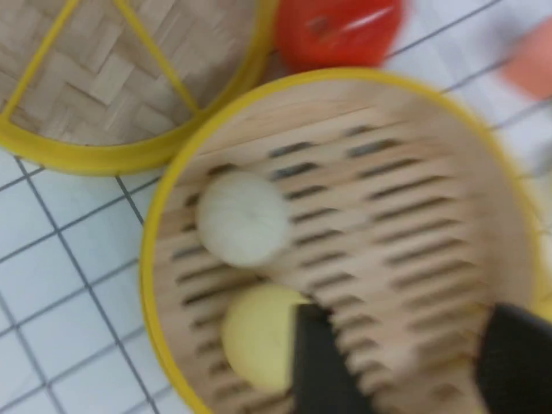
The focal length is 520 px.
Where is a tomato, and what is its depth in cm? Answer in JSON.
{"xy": [337, 29], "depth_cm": 27.5}
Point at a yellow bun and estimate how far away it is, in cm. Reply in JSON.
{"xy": [257, 339], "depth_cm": 25.8}
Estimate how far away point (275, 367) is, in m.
0.26
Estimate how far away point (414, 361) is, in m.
0.30
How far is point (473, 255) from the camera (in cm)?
30.4
